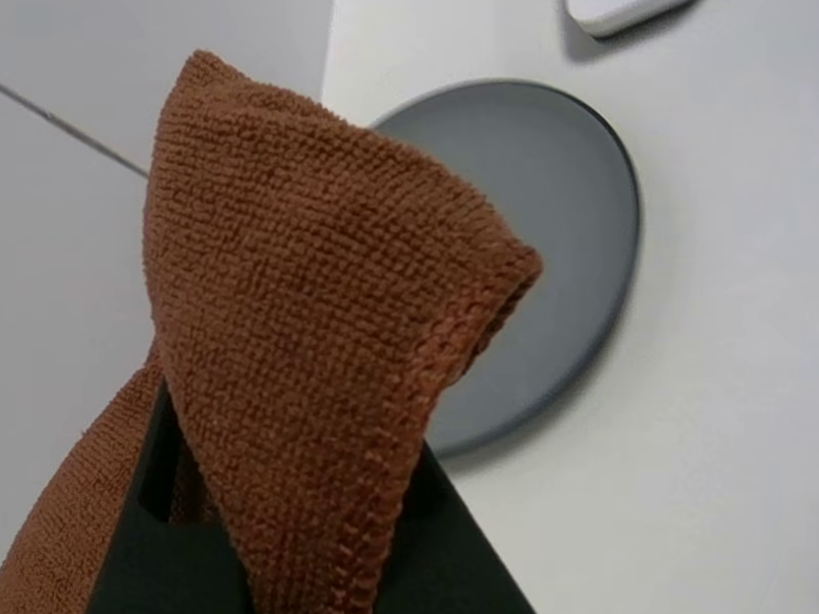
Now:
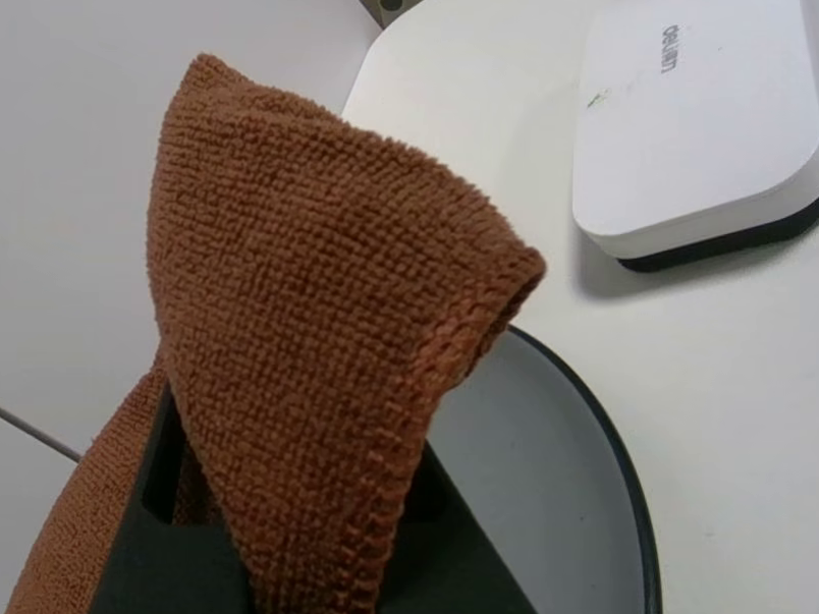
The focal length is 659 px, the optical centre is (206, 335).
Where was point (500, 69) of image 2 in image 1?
out of view
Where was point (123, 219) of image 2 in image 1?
[233, 56]
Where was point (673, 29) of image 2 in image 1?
out of view
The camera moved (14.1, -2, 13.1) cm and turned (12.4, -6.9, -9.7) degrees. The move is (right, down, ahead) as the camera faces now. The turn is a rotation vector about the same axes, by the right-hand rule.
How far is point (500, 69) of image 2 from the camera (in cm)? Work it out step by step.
Match in image 1: out of view, so can't triangulate
Depth by eye ~ 33.5 cm
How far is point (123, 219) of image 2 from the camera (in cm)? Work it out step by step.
Match in image 1: (233, 56)
Lens distortion: small
Corrected for the turn = (233, 56) rotated by (-12.4, 6.9, 9.7) degrees = (342, 223)
Parallax in x = 342 - 123 = 219 px
Pixels from centre = 342 - 206 = 136 px
Depth = (focal length * move right - pixels from centre * move ahead) / parallax = (659 * 14.1 - 136 * 13.1) / 219 = (9291.9 - 1781.6) / 219 = 7510.3 / 219 = 34.3 cm
